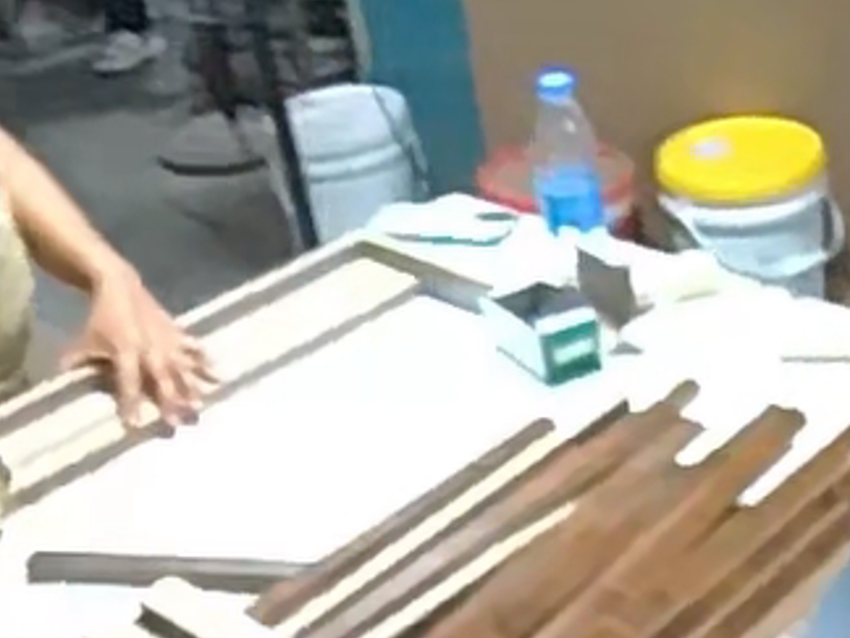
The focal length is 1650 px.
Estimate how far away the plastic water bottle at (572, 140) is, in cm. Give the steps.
Endpoints: (554, 68), (573, 230)
Actual span ≈ 15.9 cm
Span in pixels = √((573 - 554)² + (230 - 68)²) = 163 px
Distance = focal length × actual span / span in pixels = 1650 × 15.9 / 163 = 161.0 cm
